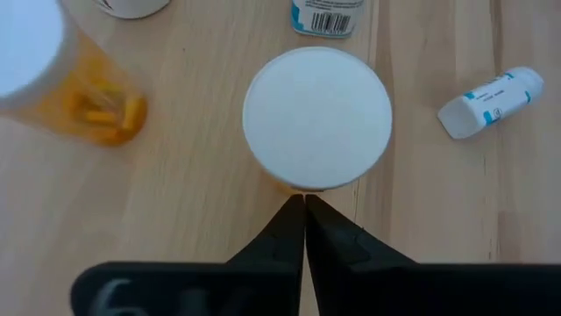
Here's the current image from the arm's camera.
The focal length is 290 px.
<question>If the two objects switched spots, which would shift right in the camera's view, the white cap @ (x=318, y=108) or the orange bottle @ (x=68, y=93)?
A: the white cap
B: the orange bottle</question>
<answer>B: the orange bottle</answer>
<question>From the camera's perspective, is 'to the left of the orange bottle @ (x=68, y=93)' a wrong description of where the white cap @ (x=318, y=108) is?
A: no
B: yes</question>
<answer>B: yes</answer>
